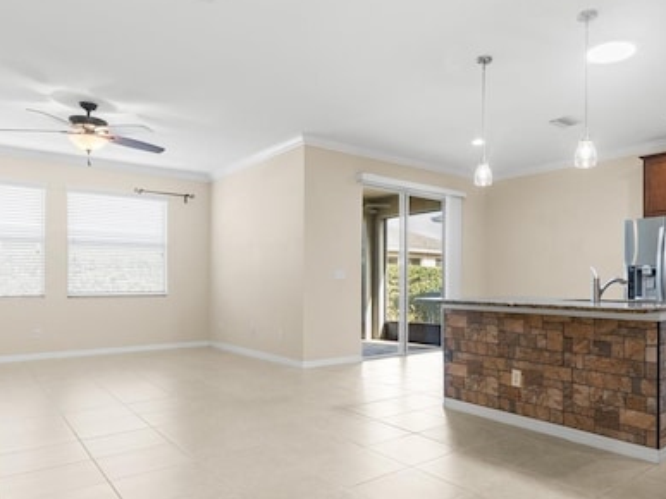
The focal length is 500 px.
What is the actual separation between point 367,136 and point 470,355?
321 centimetres

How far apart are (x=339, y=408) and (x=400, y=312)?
3258 mm

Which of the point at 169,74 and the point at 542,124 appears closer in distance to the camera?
the point at 169,74

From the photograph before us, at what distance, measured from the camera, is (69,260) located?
751cm

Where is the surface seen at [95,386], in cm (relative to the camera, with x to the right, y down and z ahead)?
(-236, 141, 536)

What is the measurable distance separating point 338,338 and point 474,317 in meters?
2.77

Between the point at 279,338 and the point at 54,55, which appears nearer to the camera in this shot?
the point at 54,55

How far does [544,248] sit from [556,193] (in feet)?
2.64

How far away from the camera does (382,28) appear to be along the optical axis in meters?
3.47

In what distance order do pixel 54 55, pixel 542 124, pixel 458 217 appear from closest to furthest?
pixel 54 55, pixel 542 124, pixel 458 217

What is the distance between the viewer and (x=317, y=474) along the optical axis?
2.74 metres

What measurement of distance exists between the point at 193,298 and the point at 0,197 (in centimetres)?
279

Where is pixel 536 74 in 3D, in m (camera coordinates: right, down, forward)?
(1.67, -1.41, 4.02)

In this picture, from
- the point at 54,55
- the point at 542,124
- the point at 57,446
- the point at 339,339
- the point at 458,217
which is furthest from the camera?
the point at 458,217

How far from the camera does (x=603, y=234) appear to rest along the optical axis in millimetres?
6251

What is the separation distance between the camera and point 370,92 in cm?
468

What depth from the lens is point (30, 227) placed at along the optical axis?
7.29 meters

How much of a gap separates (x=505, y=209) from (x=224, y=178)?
4.45m

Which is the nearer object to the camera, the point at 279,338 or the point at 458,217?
the point at 279,338

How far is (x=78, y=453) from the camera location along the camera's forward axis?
129 inches

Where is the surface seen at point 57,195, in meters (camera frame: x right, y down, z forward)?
(-3.68, -0.70, 7.50)

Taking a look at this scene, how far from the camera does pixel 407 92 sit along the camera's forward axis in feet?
15.2

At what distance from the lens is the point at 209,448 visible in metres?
3.26
